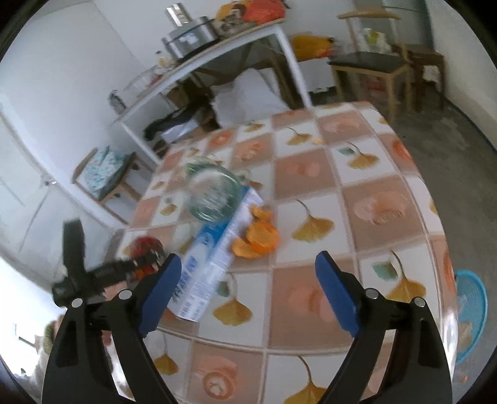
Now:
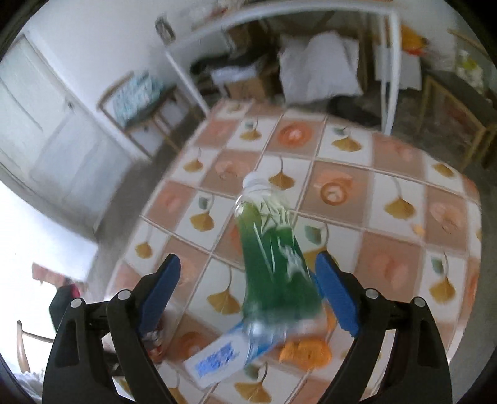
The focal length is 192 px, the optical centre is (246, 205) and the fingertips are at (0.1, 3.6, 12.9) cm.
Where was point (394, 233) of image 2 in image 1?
[298, 151]
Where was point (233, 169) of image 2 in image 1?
[184, 174]
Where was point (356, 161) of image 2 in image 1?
[261, 132]
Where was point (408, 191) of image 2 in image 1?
[302, 128]
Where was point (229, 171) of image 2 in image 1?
[181, 176]
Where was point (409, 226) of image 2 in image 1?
[309, 143]
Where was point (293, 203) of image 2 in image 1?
[224, 170]
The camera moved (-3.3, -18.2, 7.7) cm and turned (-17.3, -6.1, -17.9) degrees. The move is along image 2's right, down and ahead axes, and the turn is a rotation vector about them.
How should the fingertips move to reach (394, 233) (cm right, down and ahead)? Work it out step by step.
Match in image 1: (298, 151)
Lens distortion: too large to triangulate
Depth ≈ 19.4 cm
Right of the camera ≈ 19.5 cm
Down from the camera ≈ 3.7 cm
From the fingertips = (right, down, depth) - fingertips = (19.5, 3.7, 19.4) - (0.1, 3.6, 12.9) = (19.4, 0.1, 6.5) cm
Would closing now pinch that exact spot? no
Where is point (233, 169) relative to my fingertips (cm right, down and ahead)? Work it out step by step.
Match in image 1: (184, 174)
Lens distortion: small
Corrected for the turn = (184, 174) rotated by (17.3, 6.1, 17.9) degrees = (223, 95)
Disparity in y = 95 - 169 = -74 px
Pixels from centre = 95 - 205 = -110 px
Depth = (focal length × move down - pixels from centre × move ahead) / disparity = (192 × (-18.2) - (-110) × 7.7) / (-74) = (-3494.4 - (-847)) / (-74) = -2647.4 / (-74) = 35.8 cm
Right of the camera = (x - centre x) × depth / focal length = (233 - 246) × 35.8 / 192 = -2.4 cm
Down from the camera = (y - centre y) × depth / focal length = (169 - 205) × 35.8 / 192 = -6.7 cm
From the fingertips = (right, down, depth) - fingertips = (-2.4, -6.7, 35.8) - (0.1, 3.6, 12.9) = (-2.5, -10.3, 22.9) cm
Would closing now pinch that exact spot? no
